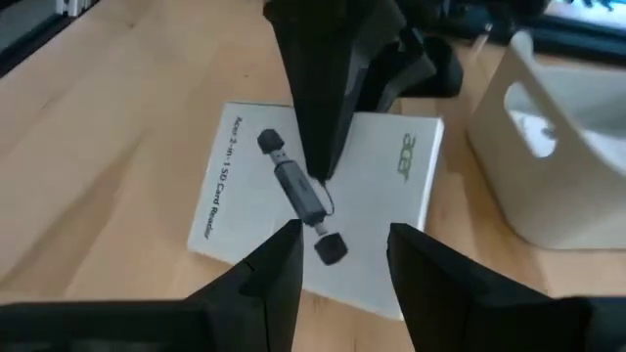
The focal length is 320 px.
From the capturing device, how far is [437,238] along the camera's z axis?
0.201 meters

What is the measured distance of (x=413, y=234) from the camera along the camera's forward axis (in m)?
0.091

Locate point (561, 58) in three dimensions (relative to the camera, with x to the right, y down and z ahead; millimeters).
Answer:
(287, -140, 372)

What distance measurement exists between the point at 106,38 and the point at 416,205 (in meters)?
0.324

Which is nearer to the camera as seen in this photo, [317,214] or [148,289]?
[317,214]

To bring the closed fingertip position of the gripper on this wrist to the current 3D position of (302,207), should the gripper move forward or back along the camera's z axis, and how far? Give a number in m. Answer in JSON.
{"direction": "forward", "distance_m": 0.024}

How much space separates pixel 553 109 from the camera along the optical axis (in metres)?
0.175

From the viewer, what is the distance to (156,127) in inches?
9.08

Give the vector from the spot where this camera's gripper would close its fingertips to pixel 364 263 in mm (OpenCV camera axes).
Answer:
(7, 15, 16)

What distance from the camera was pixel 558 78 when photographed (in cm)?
25.2

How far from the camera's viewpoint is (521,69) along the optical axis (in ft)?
0.647

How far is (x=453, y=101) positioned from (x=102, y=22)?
34.6 centimetres

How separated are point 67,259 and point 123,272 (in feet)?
0.098

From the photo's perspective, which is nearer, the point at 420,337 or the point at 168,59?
the point at 420,337

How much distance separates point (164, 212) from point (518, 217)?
0.223 metres

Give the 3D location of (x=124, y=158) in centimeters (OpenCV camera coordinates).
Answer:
(-12.9, -1.2, 21.0)

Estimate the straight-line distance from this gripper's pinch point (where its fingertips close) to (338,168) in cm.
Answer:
3.5

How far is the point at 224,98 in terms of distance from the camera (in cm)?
25.9

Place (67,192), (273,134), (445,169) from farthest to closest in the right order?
(445,169) → (67,192) → (273,134)

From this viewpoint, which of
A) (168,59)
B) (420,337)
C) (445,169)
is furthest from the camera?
(168,59)

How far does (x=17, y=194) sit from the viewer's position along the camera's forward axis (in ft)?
0.600

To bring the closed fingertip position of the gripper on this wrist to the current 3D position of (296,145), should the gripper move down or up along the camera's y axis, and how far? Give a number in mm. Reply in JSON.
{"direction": "up", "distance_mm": 33}

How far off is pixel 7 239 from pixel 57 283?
0.134ft

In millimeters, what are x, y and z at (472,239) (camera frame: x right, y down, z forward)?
(99, 40, 203)

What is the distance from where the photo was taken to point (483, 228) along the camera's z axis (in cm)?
20.9

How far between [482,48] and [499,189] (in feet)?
0.686

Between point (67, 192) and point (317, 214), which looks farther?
point (67, 192)
